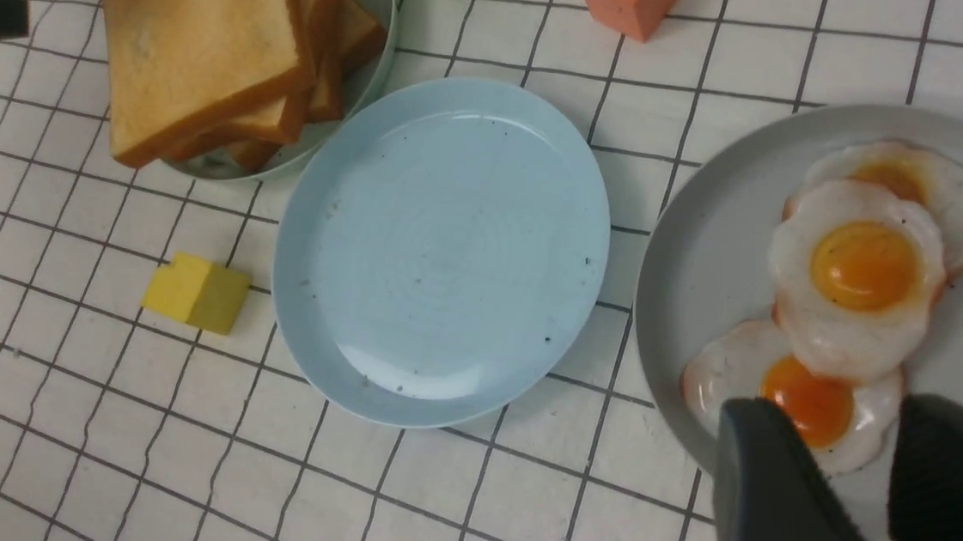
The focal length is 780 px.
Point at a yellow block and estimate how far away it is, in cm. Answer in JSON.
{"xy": [196, 290], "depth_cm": 42.3}
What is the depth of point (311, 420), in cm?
41.6
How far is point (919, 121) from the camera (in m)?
0.342
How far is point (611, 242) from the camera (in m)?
0.388
